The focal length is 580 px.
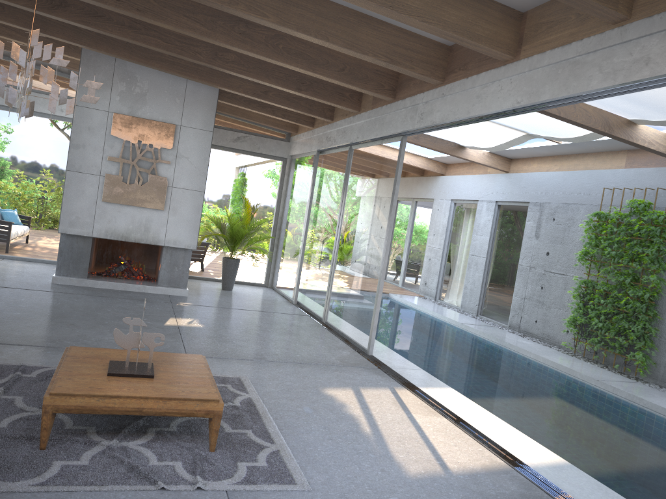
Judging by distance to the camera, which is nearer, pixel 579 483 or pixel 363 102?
pixel 579 483

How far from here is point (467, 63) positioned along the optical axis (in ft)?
17.9

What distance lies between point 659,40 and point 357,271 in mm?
4938

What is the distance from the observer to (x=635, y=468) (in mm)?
4789

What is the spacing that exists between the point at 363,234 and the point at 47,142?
636cm

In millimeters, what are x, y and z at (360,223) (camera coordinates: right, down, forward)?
(381, -363, 7956)

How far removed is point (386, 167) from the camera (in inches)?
290

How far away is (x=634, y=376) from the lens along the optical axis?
8.32 meters

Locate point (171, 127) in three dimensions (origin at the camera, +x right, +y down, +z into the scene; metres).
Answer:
(-2.51, -1.89, 8.95)

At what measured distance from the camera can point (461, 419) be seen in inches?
202

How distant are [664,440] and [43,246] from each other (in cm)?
1001

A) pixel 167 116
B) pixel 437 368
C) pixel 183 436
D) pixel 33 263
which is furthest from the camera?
pixel 33 263

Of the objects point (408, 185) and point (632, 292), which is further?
point (408, 185)

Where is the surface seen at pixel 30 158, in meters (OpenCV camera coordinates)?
(-5.42, -1.62, 10.32)

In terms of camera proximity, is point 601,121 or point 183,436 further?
point 601,121

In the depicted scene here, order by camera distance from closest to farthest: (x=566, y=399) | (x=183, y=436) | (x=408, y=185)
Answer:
(x=183, y=436) < (x=566, y=399) < (x=408, y=185)

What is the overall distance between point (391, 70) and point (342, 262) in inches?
112

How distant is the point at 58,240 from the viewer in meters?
10.6

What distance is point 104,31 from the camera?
22.7 feet

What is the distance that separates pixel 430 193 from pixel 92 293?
9081 mm

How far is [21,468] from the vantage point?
3129 mm

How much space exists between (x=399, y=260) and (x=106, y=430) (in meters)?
12.9

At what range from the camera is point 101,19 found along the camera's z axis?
691cm
